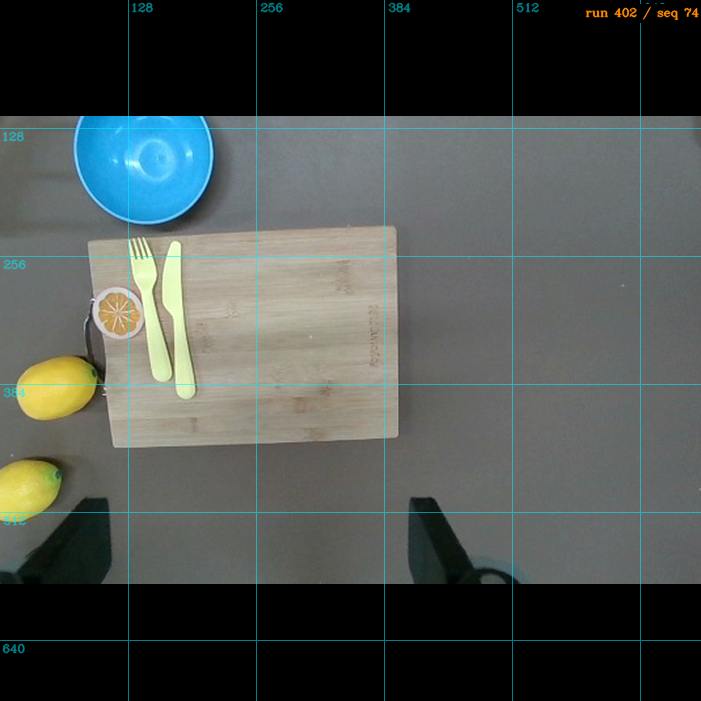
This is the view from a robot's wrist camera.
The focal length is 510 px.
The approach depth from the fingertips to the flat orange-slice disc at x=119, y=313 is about 0.39m.
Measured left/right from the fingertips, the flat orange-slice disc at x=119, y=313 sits 0.18m left.
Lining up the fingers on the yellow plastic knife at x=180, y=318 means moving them 0.11m left and 0.03m up.
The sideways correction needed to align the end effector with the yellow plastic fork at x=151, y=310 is 0.14m left.
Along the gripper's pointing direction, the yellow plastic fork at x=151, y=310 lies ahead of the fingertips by 0.39m.
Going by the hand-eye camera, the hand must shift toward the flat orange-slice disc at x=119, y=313 up.
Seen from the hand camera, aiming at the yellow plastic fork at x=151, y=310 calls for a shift up.
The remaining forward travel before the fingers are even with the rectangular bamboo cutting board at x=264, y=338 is 0.40m.
